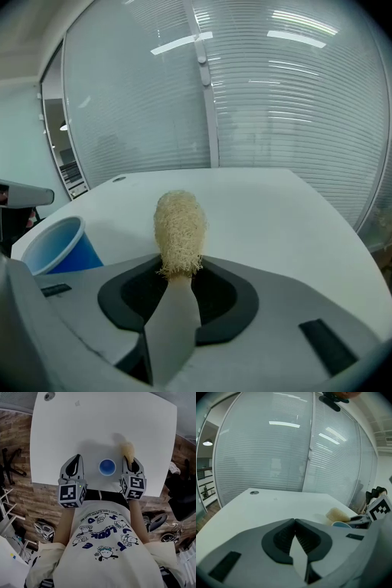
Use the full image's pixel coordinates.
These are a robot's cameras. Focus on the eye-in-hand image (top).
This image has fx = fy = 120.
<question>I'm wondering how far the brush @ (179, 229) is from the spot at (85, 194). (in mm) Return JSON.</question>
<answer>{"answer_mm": 515}</answer>
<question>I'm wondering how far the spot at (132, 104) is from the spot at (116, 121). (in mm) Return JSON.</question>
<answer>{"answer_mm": 137}</answer>
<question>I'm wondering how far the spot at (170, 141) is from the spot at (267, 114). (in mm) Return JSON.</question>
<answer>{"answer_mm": 403}</answer>
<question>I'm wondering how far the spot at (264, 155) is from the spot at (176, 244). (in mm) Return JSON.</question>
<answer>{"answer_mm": 476}</answer>
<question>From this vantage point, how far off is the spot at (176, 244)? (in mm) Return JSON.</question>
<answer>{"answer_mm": 90}</answer>
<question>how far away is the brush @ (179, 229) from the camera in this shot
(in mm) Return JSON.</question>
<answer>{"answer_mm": 94}</answer>
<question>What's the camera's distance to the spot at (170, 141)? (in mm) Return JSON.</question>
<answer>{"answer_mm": 475}</answer>
